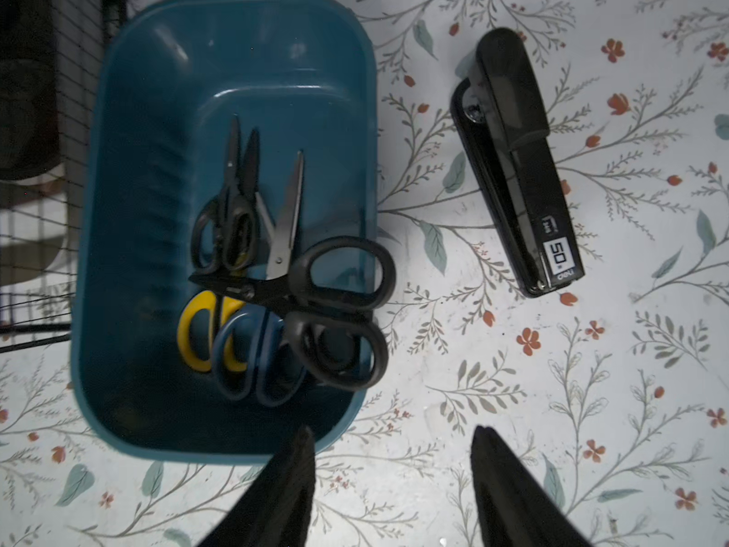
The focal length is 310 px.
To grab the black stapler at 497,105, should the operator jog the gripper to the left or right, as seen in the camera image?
right
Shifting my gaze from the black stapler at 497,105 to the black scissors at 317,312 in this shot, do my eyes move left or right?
left
